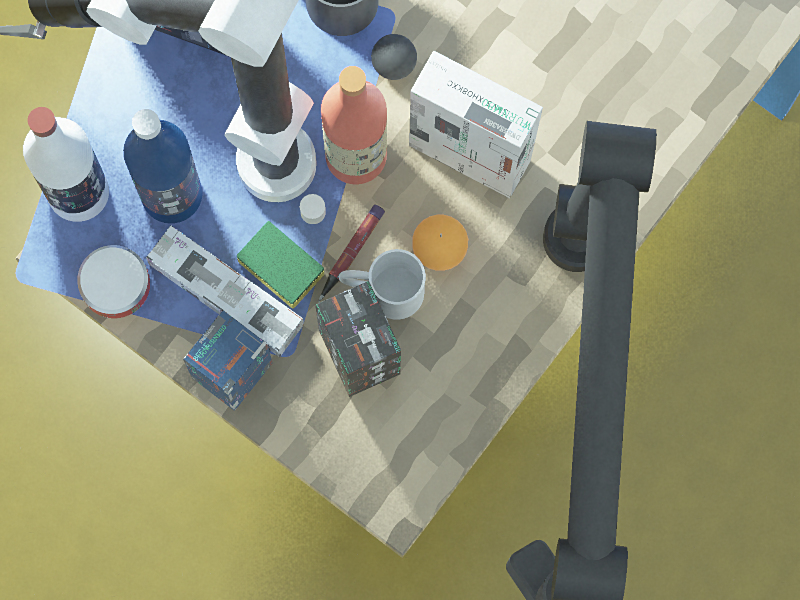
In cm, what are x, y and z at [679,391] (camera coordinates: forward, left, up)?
(360.9, -45.3, -14.8)

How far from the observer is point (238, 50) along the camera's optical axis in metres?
2.197

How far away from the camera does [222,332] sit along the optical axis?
8.442 feet

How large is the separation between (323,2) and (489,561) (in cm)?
118.9

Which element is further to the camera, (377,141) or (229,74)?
(229,74)

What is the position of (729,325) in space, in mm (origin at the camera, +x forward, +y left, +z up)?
(3633, -538, -42)

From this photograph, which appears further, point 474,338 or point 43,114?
point 474,338

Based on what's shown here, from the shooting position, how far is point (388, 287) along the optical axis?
8.882 ft

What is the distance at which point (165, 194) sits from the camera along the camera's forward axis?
259.5cm

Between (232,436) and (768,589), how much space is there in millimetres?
891

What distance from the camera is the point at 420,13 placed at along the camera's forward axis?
2.787 meters

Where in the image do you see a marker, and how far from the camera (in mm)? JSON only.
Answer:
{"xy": [353, 248], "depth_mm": 2705}

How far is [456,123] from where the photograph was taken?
2.560 metres

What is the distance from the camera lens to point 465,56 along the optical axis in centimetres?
277.5

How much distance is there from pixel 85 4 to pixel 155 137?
6.45 inches

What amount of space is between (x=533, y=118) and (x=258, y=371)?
0.447m

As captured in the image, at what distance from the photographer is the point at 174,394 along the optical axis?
360.2 centimetres

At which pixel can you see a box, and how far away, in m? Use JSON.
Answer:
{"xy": [359, 338], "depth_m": 2.541}

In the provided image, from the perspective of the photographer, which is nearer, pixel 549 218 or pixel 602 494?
pixel 602 494
